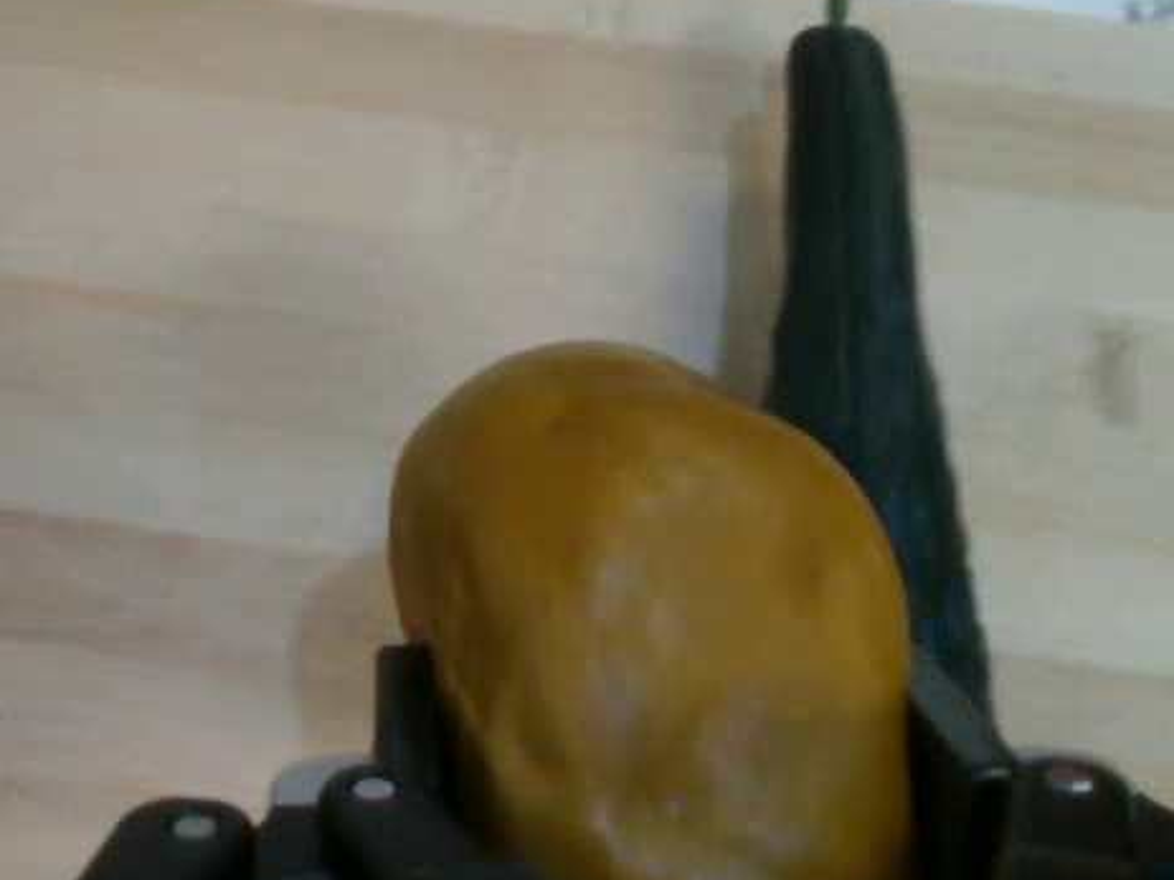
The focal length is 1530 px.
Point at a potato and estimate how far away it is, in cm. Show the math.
Position in the image: (655, 647)
Edge pixels: (433, 660), (910, 643)
Span in pixels = √((910 − 433)² + (660 − 643)²) = 477 px
Actual span ≈ 5.1 cm
Depth = focal length × actual span ÷ span in pixels = 1530 × 5.1 ÷ 477 = 16.4 cm
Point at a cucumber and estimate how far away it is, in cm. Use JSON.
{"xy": [858, 280], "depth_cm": 26.8}
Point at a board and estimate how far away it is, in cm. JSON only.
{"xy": [59, 356], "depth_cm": 30.1}
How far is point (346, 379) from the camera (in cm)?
30.0
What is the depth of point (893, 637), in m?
0.16
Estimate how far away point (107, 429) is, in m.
0.30
